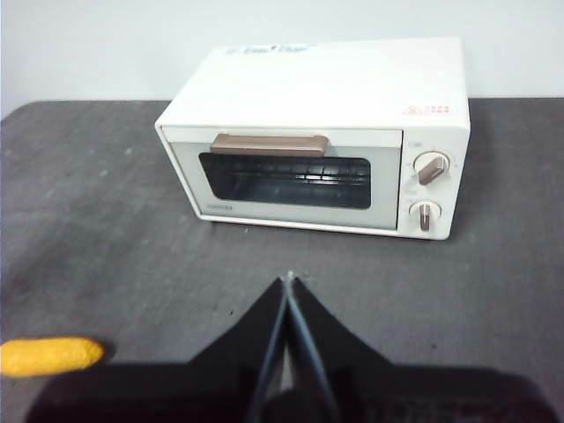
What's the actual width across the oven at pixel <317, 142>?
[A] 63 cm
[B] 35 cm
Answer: B
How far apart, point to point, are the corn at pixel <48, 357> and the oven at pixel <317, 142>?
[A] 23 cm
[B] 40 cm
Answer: B
